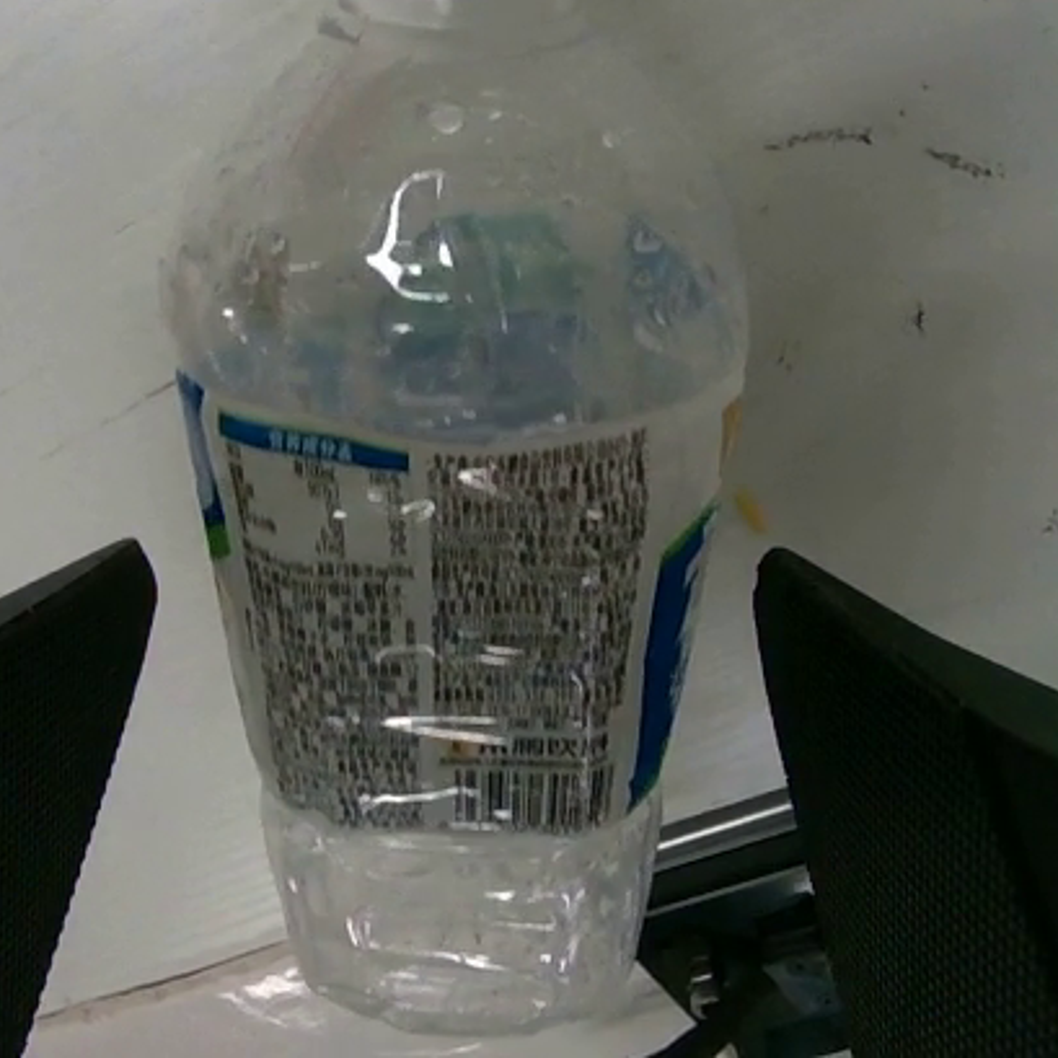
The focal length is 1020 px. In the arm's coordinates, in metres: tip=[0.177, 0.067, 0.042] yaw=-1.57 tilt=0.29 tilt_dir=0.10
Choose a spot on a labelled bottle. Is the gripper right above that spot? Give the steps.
Labelled bottle: pixel (456, 296)
Spot straight below the gripper: (451, 565)
Gap right in the picture ≈ 0.003 m
Gap up in the picture ≈ 0.054 m
Picture right, in the arm's axes = (cos(yaw), sin(yaw)) = (cos(-1.57), sin(-1.57)) = (0.001, -1.000)
Picture up, in the arm's axes = (-sin(yaw), cos(yaw)) = (1.000, 0.001)
Move = gap right × picture right + gap up × picture up = 0.003 × (0.001, -1.000) + 0.054 × (1.000, 0.001) = (0.054, -0.003) m
New position = tip + move = (0.177, 0.067) + (0.054, -0.003) = (0.231, 0.064) m
Distance to move = √(0.054² + (-0.003)²) = 0.054 m
Lined up (within 0.02 m)? 0.054 ≥ 0.02, so no
